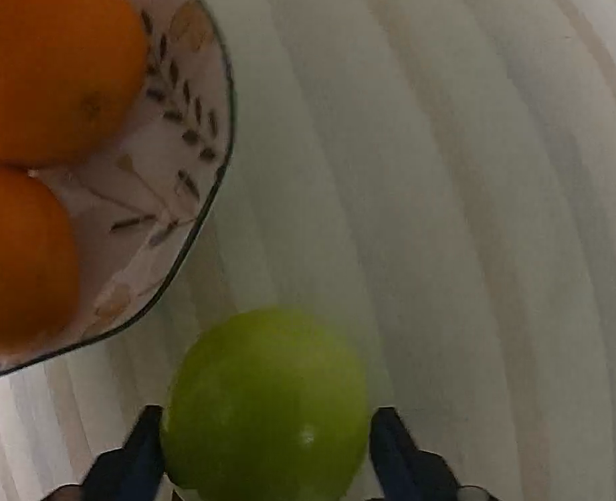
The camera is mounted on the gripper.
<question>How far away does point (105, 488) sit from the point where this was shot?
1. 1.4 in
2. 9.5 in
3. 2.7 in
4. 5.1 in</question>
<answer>3</answer>
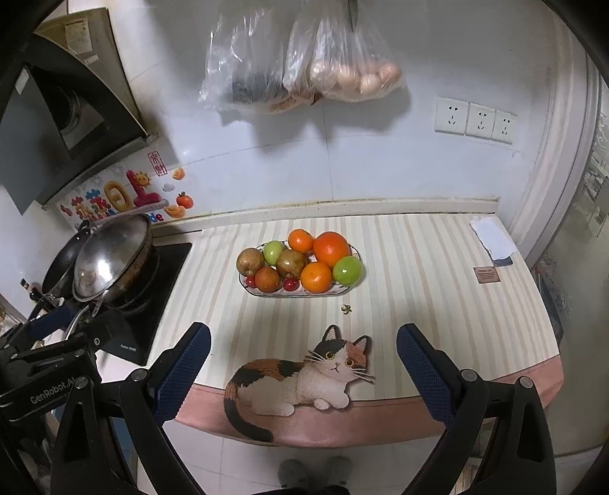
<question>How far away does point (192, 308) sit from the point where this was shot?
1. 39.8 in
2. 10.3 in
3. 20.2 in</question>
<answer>3</answer>
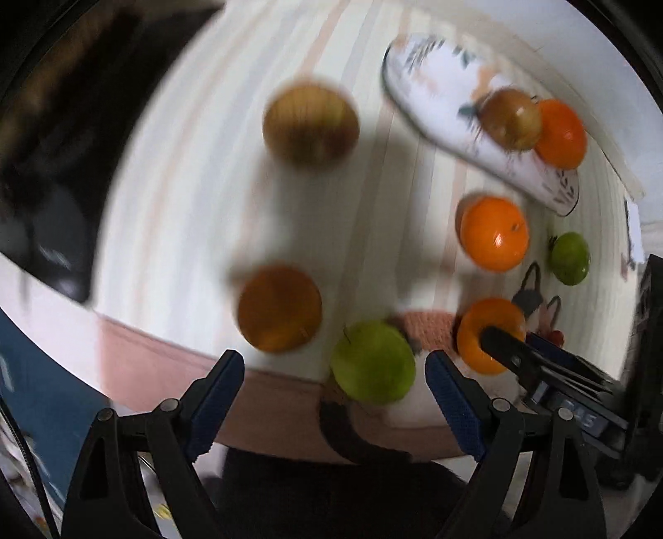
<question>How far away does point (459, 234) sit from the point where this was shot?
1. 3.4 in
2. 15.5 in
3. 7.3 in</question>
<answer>3</answer>
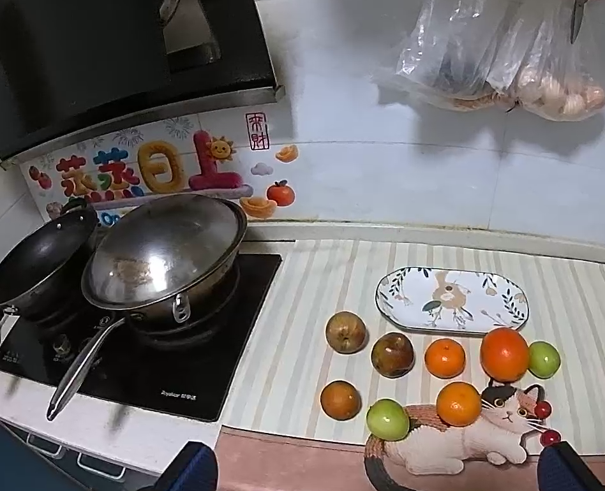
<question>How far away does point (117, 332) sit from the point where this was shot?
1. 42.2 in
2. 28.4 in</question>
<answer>2</answer>
